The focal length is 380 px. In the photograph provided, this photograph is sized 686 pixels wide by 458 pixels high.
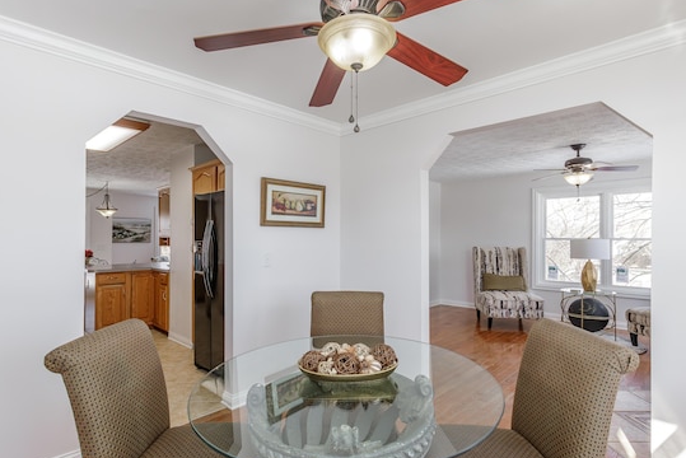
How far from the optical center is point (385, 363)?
1511 mm

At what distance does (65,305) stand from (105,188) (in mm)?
6238

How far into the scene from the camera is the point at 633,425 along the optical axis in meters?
2.60

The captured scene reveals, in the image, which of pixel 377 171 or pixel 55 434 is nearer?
pixel 55 434

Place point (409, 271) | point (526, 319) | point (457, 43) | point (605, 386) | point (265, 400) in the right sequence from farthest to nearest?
point (526, 319) > point (409, 271) > point (457, 43) > point (265, 400) > point (605, 386)

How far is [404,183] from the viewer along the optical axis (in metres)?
3.21

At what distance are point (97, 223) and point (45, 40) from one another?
22.3ft

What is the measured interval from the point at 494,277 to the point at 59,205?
5435 mm

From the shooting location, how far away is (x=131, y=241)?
8.29 meters

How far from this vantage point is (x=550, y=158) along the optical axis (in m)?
4.93

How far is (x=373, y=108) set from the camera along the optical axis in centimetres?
323

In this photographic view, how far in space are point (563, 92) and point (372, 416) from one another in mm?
2235

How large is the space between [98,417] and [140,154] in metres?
3.95

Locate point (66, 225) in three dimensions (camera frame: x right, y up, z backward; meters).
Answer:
(-1.55, 0.02, -2.12)

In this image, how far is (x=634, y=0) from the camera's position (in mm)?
1784

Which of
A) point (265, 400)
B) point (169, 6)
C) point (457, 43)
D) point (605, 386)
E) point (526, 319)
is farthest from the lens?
point (526, 319)

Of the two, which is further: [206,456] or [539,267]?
[539,267]

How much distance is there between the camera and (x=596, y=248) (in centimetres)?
426

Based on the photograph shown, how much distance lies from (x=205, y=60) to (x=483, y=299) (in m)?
4.69

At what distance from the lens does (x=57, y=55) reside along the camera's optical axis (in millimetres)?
2095

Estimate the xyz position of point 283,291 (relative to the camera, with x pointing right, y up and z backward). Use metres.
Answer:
(-0.51, -0.54, -3.22)

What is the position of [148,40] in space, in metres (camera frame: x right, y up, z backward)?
(-1.08, 1.05, -2.12)

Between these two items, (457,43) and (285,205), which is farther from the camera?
(285,205)
